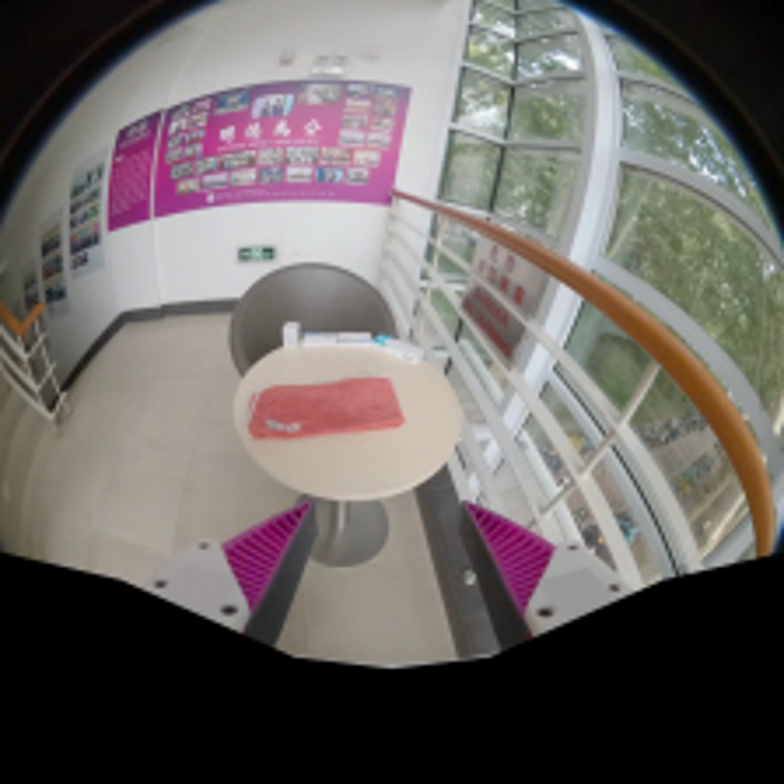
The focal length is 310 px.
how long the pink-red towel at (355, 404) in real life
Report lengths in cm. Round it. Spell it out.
Thirty-six centimetres.
